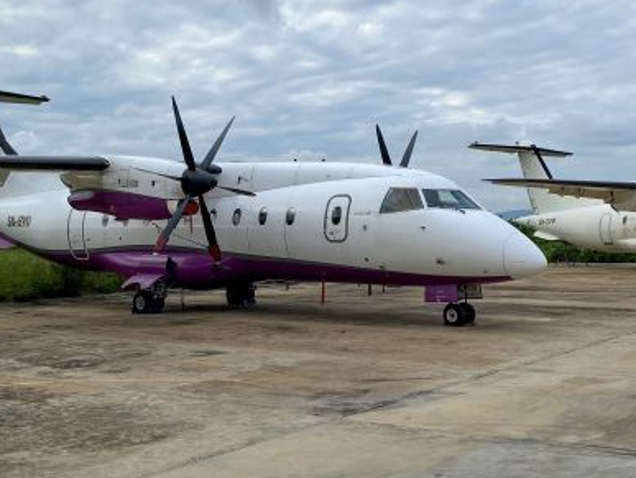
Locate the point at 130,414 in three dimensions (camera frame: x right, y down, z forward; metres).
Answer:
(-1.58, 1.48, 7.42)

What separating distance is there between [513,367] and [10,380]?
559 centimetres

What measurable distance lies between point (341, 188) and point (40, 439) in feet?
33.8

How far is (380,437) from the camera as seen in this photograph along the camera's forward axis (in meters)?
6.58

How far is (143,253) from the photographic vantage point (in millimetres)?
18679

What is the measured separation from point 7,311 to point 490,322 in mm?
9723

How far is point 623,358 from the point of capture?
1097cm

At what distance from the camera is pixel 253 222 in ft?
56.5

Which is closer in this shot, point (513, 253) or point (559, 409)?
point (559, 409)

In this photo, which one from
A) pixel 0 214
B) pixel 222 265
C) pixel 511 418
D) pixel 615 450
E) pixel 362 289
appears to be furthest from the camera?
pixel 362 289

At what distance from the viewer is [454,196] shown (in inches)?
603

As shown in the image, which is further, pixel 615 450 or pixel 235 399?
pixel 235 399

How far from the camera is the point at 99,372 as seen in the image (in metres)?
9.93

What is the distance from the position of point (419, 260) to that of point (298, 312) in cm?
398

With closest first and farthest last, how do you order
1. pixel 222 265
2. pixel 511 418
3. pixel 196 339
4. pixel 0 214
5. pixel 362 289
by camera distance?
pixel 511 418 < pixel 196 339 < pixel 222 265 < pixel 0 214 < pixel 362 289

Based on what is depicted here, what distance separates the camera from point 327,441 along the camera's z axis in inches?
255

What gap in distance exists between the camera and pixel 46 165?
1640 cm

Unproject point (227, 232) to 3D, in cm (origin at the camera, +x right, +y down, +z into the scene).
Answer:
(-182, -13, 1766)

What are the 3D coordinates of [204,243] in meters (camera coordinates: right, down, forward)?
(-2.33, 0.10, 18.03)

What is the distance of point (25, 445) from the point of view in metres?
6.34

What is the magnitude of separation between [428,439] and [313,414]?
129cm

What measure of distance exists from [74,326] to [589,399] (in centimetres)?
981

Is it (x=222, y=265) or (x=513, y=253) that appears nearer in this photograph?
(x=513, y=253)
